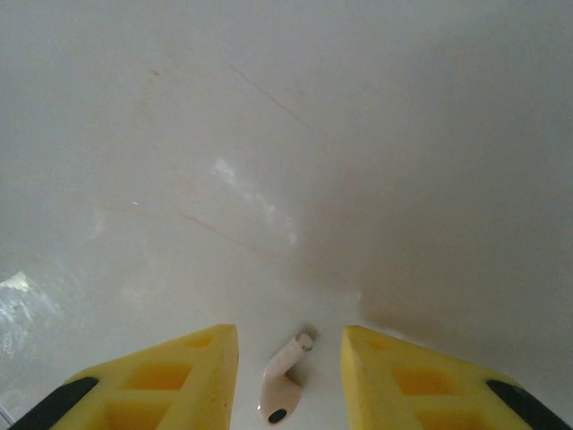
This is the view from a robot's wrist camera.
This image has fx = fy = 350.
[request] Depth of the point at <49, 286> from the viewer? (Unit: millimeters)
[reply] 166mm
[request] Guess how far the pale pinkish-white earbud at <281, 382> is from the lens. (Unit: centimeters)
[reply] 11.6cm
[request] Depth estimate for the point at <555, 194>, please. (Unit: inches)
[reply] 2.8in
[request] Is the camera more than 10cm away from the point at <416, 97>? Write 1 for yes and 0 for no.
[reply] 0
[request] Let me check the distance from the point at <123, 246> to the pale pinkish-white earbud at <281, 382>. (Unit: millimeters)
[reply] 76mm
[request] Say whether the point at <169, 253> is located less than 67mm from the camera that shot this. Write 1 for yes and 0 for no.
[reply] 0
